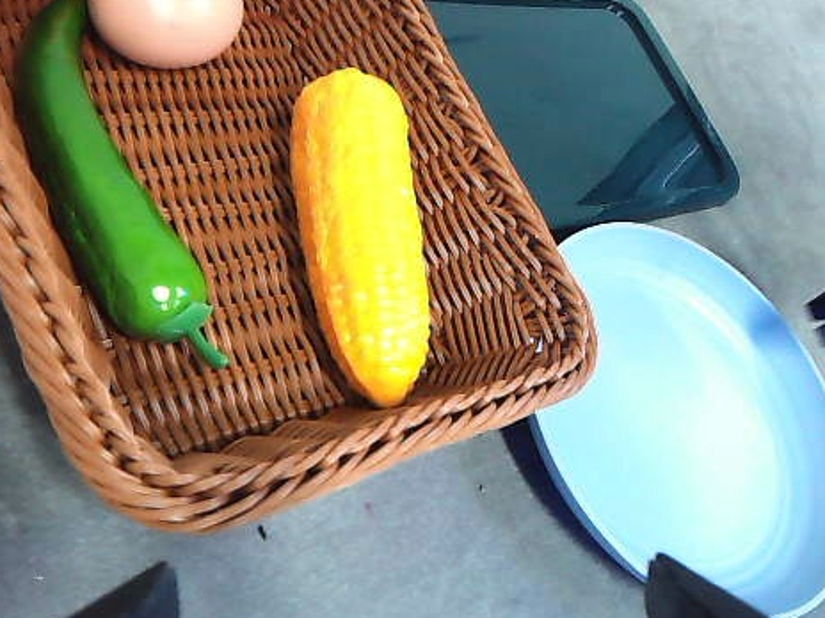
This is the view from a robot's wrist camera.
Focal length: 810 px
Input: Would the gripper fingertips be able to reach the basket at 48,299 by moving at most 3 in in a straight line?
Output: No
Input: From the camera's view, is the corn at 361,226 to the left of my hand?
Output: Yes
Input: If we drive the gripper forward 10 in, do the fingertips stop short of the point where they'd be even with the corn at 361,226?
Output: No
